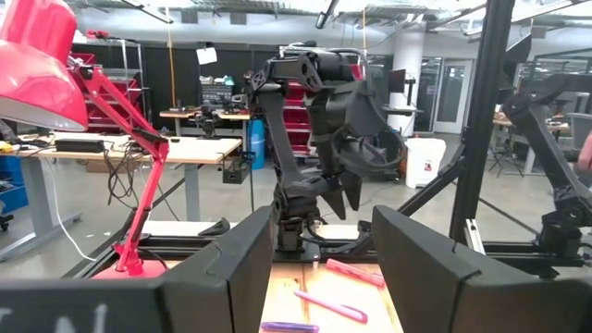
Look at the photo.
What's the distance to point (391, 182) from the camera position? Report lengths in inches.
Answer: 156.1
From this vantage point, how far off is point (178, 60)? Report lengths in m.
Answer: 4.293
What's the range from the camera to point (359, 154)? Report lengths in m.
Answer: 0.459
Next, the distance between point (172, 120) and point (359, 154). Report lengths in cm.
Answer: 414.6
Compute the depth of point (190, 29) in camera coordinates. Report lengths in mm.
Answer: 4529
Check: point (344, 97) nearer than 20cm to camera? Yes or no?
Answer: No.
